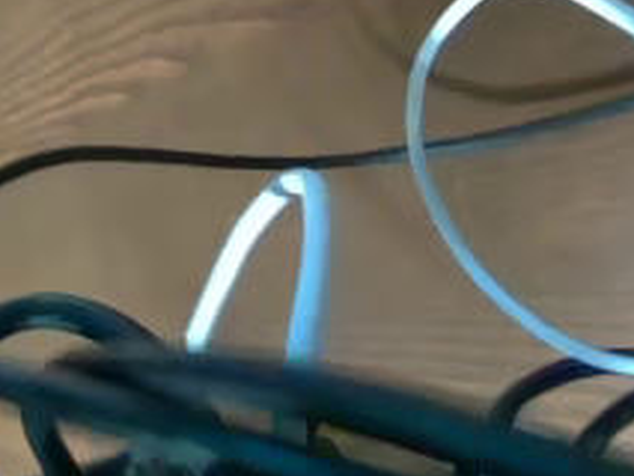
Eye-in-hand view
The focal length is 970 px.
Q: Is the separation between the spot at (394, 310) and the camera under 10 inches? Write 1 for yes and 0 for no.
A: 0
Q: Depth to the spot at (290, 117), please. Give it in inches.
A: The distance between the lens and the spot at (290, 117) is 16.0 inches.
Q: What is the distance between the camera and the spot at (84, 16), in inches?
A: The distance from the camera to the spot at (84, 16) is 20.4 inches.
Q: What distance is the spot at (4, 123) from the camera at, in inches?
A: Seen from the camera, the spot at (4, 123) lies at a depth of 24.9 inches.
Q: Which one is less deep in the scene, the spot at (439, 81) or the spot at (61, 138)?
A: Of the spot at (439, 81) and the spot at (61, 138), the camera is closer to the spot at (439, 81).
